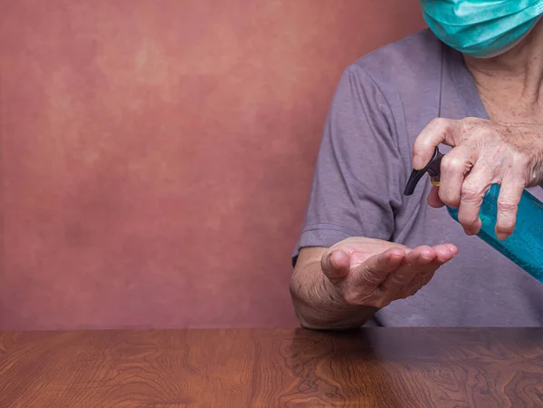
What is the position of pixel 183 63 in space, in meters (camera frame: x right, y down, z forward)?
(-0.21, -0.33, 1.60)

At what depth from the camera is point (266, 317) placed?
1.70 m

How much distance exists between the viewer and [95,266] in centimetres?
164

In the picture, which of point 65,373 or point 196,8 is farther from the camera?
point 196,8

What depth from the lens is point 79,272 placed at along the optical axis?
164cm

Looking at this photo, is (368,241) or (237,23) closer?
(368,241)

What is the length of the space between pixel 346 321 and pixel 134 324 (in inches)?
31.6

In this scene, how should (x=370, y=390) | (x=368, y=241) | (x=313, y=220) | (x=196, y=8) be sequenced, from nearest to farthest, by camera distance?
(x=370, y=390)
(x=368, y=241)
(x=313, y=220)
(x=196, y=8)

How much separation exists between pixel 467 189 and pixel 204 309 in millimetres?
1042

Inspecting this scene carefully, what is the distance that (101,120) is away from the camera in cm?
160

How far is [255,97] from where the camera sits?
1.63 meters

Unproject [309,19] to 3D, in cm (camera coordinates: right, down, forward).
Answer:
(9, -44, 164)

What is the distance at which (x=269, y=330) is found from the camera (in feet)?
3.16

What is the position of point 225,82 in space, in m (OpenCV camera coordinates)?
(-0.11, -0.29, 1.62)

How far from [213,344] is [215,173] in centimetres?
78

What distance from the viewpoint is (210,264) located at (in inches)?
65.4

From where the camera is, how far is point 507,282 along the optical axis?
3.86 feet

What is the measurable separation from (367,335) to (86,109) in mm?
947

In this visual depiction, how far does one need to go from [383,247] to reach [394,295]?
7 centimetres

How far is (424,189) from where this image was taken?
3.93ft

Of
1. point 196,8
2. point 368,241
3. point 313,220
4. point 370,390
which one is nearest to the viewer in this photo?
point 370,390

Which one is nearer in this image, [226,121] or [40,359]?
[40,359]

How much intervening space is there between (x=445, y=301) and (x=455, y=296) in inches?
0.8
